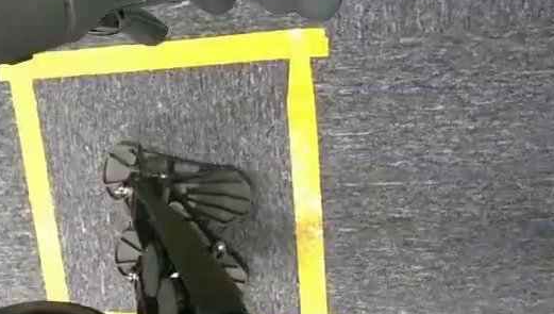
How far does the camera sit from the carpet floor @ column 466, row 184?
(A) 560 mm (B) 2485 mm (C) 1179 mm
A
Report the depth value at point column 354, row 187.
(A) 566 mm (B) 60 mm (C) 268 mm (D) 127 mm
A
Check: point column 201, row 118 nearer than 1000 mm to camera?
(A) Yes (B) No
A
How far is point column 449, row 124 from where the picture was taken?
(A) 1355 mm (B) 854 mm (C) 539 mm (D) 2150 mm
C
Estimate the camera's range to point column 304, row 138.
(A) 547 mm (B) 1086 mm
A
What's the z-distance of point column 358, row 204 from the camera?
(A) 572 mm (B) 269 mm
A
please estimate depth for point column 521, row 204
(A) 1374 mm (B) 881 mm (C) 565 mm
C
